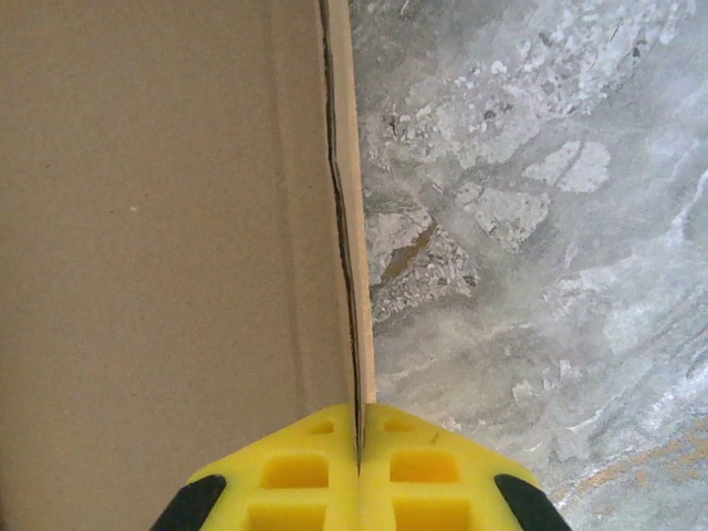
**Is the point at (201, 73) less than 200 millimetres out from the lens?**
Yes

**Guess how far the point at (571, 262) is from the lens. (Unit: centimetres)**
9.8

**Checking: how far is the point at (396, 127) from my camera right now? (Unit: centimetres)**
10.5

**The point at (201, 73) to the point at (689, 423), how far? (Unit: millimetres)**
146

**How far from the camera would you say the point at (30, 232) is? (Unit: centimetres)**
13.9

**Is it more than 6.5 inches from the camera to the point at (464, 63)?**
No

